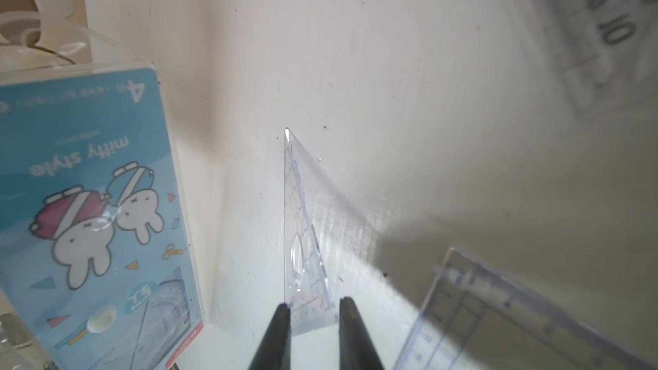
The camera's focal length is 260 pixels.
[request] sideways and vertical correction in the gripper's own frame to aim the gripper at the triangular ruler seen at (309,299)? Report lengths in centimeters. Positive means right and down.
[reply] (-0.1, 2.5)
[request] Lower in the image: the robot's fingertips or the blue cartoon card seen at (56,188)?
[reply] the robot's fingertips
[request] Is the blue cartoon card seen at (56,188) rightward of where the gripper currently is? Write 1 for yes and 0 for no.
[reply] 0
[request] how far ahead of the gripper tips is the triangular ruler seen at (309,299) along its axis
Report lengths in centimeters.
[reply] 2.7
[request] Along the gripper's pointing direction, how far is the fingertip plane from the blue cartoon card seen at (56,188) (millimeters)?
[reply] 27
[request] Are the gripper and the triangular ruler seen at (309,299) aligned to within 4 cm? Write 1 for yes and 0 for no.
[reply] 1
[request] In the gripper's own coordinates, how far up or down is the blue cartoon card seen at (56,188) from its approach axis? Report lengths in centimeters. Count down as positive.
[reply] -3.6
